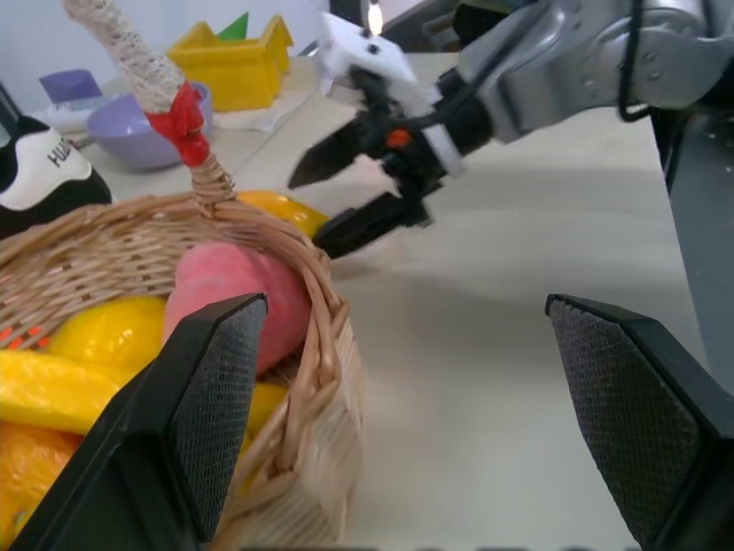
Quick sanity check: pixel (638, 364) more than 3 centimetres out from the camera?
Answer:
yes
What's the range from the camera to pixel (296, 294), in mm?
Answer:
Around 215 millimetres.
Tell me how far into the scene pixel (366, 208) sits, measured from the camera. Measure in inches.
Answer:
Its depth is about 10.9 inches.
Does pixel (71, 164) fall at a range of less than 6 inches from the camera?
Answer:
no
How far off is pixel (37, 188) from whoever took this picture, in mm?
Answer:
Estimated at 309 millimetres.
